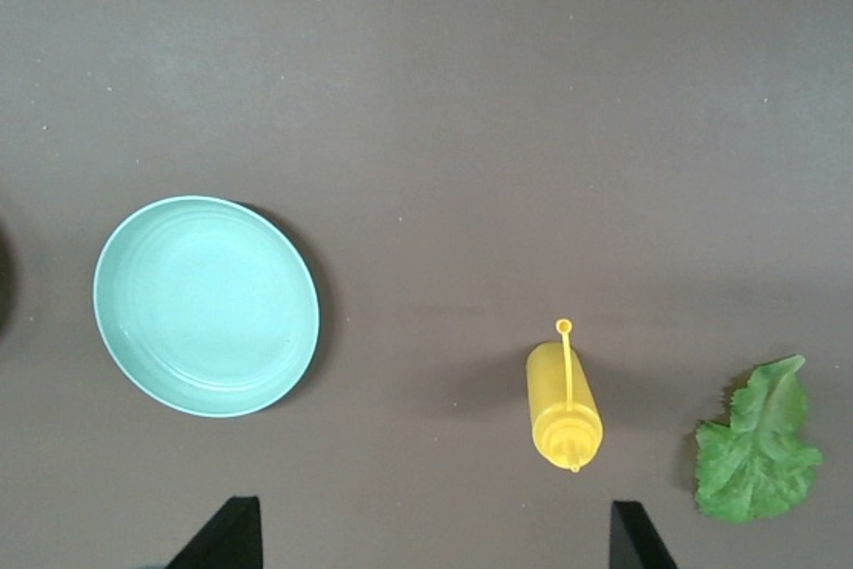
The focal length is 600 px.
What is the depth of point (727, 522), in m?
0.571
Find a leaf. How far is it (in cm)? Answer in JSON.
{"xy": [755, 471], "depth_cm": 54.6}
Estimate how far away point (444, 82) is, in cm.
48.4
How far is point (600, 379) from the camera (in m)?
0.540
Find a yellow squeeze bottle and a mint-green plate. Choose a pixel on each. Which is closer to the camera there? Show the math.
Yellow squeeze bottle: pixel (566, 426), depth ≈ 39.0 cm
Mint-green plate: pixel (205, 296), depth ≈ 53.1 cm
Comparison: 39.0 < 53.1
Closer to the camera: yellow squeeze bottle
